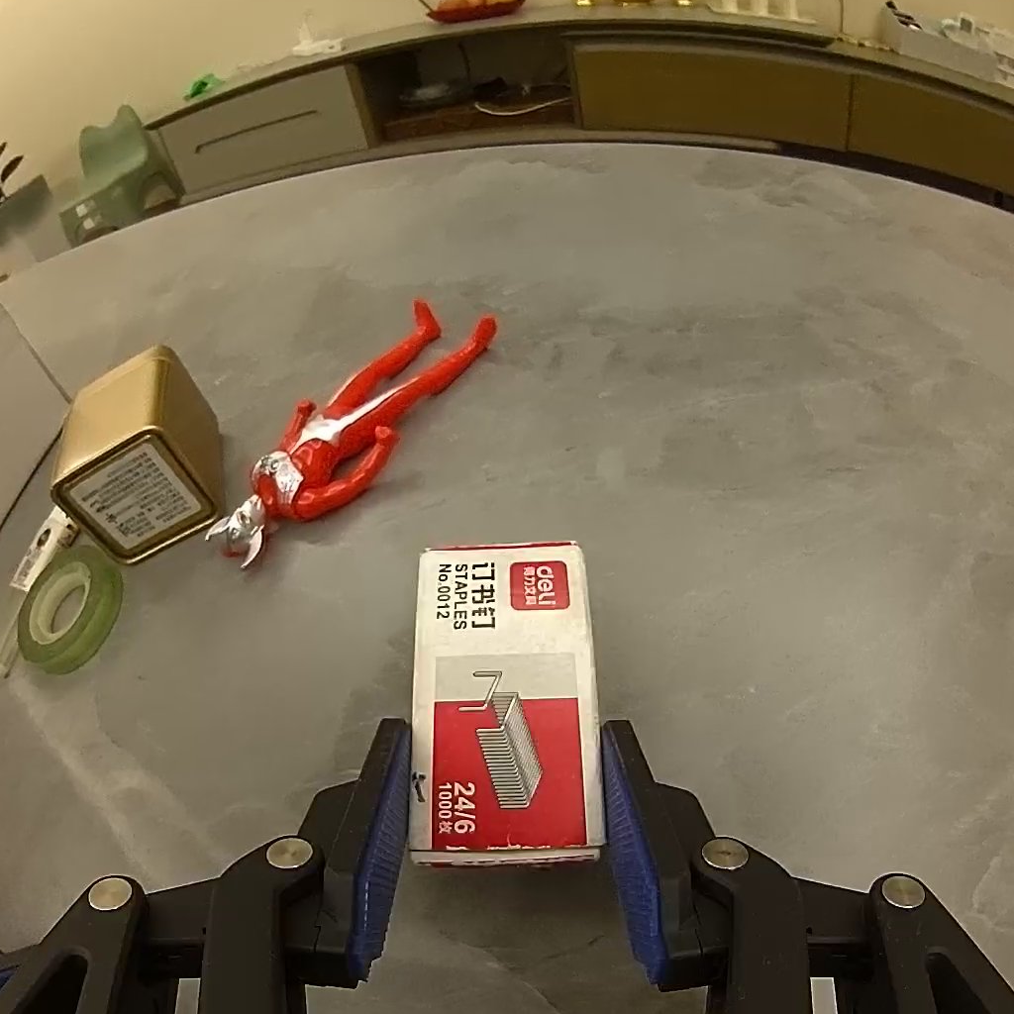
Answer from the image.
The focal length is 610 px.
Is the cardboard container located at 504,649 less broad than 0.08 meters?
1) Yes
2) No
1)
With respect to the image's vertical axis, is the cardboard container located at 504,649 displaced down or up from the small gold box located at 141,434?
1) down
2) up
1)
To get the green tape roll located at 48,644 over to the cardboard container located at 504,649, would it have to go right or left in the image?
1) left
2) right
2)
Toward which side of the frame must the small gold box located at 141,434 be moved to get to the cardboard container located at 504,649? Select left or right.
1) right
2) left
1)
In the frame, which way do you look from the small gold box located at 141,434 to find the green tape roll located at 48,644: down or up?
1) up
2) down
2)
